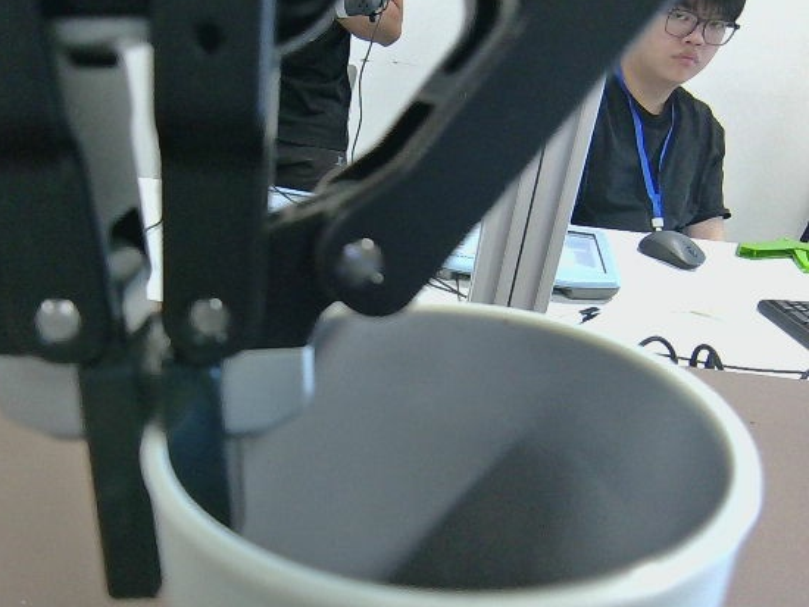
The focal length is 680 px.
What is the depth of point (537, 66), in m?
0.082
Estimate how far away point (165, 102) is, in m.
0.083
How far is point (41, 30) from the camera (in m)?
0.080
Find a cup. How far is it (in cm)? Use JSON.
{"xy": [503, 493], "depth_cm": 14.4}
